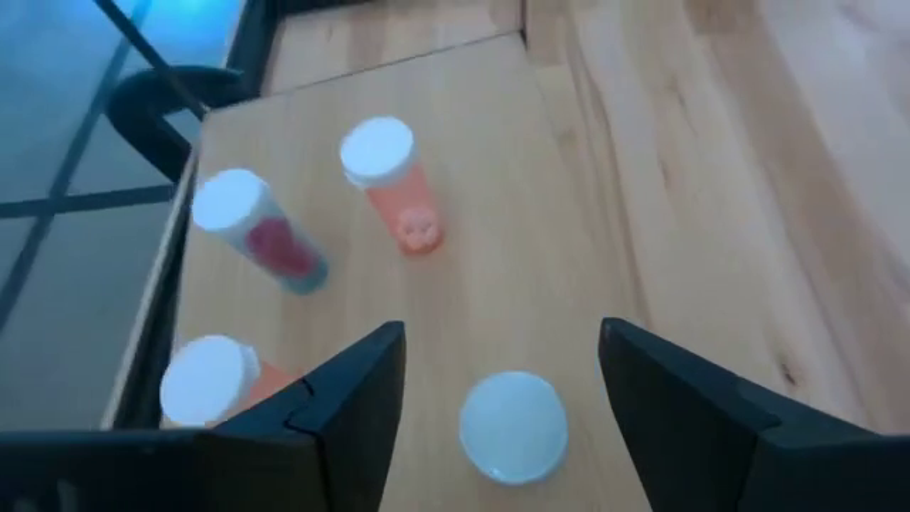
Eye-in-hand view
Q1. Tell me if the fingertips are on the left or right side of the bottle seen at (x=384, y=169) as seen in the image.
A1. Right

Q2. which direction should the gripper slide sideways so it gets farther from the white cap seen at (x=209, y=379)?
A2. Right

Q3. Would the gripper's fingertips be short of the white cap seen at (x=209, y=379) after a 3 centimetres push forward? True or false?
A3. False

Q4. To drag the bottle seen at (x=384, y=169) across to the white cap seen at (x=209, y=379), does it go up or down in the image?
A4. Down

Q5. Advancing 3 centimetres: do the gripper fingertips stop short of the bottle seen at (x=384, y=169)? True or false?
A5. True

